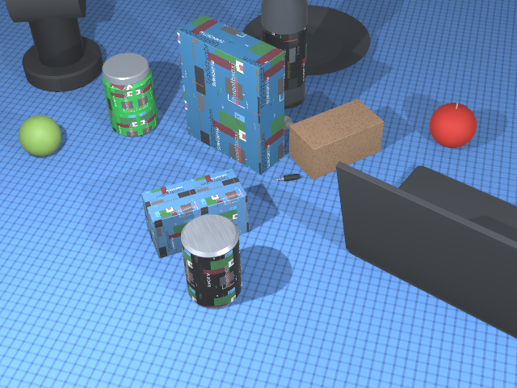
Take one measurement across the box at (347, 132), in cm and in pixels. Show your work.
Physical size ≈ 15.4 cm
Edge pixels: (291, 157), (381, 118)
Size in pixels = √((381 − 291)² + (157 − 118)²) = 98 px
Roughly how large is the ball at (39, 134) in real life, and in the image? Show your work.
Physical size ≈ 6.5 cm
Edge pixels: (25, 150), (54, 120)
Size in pixels = √((54 − 25)² + (150 − 120)²) = 42 px
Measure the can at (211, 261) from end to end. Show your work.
Physical size ≈ 12.5 cm
Edge pixels: (209, 214), (213, 307)
Size in pixels = √((213 − 209)² + (307 − 214)²) = 93 px
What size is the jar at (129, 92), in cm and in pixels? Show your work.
Physical size ≈ 13.7 cm
Edge pixels: (122, 53), (138, 135)
Size in pixels = √((138 − 122)² + (135 − 53)²) = 84 px
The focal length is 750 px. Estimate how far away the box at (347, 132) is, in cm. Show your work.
Distance = focal length × physical size ÷ size in pixels = 750 × 15.4 ÷ 98 = 117.9 cm
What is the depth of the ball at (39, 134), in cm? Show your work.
Distance = focal length × physical size ÷ size in pixels = 750 × 6.5 ÷ 42 = 116.1 cm
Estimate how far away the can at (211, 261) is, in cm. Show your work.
Distance = focal length × physical size ÷ size in pixels = 750 × 12.5 ÷ 93 = 100.8 cm
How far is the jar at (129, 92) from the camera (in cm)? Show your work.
Distance = focal length × physical size ÷ size in pixels = 750 × 13.7 ÷ 84 = 122.3 cm
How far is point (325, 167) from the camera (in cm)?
116.8
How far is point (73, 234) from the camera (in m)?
1.096
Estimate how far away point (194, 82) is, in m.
1.164
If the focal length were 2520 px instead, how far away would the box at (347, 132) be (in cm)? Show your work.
Distance = focal length × physical size ÷ size in pixels = 2520 × 15.4 ÷ 98 = 396.0 cm
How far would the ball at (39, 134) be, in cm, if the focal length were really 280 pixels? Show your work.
Distance = focal length × physical size ÷ size in pixels = 280 × 6.5 ÷ 42 = 43.3 cm
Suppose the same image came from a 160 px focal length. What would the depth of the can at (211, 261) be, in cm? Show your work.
Distance = focal length × physical size ÷ size in pixels = 160 × 12.5 ÷ 93 = 21.5 cm
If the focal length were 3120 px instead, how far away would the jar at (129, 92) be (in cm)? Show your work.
Distance = focal length × physical size ÷ size in pixels = 3120 × 13.7 ÷ 84 = 508.9 cm
